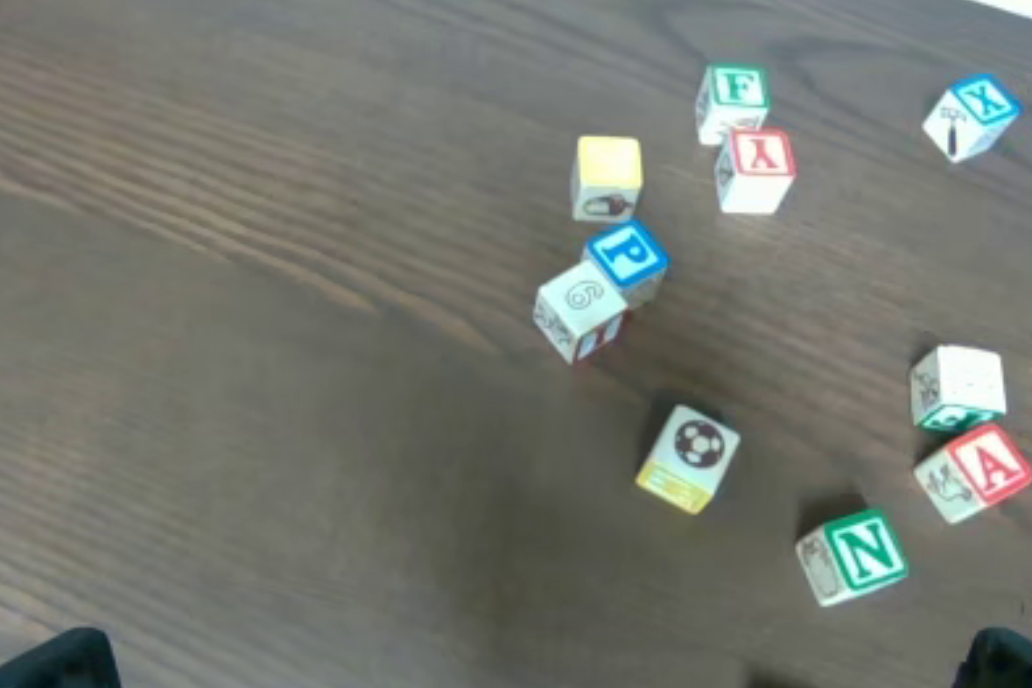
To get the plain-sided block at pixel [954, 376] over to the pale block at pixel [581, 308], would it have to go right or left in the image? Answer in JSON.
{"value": "left"}
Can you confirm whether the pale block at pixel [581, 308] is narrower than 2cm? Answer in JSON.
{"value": false}
